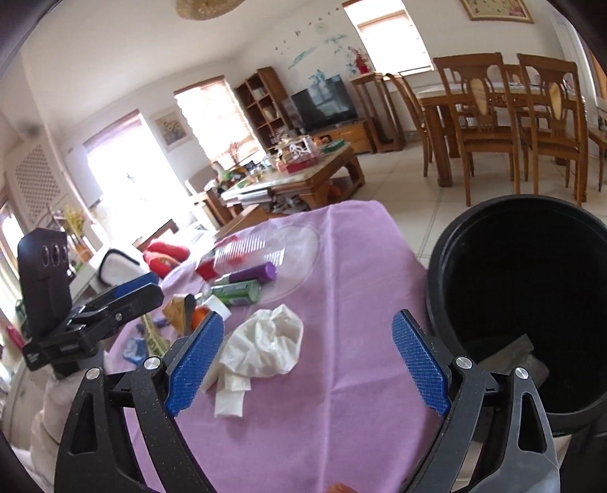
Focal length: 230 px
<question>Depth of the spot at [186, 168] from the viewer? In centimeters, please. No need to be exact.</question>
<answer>306 cm</answer>
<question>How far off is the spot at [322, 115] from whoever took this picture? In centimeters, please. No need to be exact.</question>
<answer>308 cm</answer>
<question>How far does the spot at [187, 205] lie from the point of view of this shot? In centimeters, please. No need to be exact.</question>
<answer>315 cm</answer>
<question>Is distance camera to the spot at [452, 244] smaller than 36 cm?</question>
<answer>Yes</answer>
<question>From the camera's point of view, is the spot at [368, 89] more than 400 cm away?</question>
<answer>No</answer>
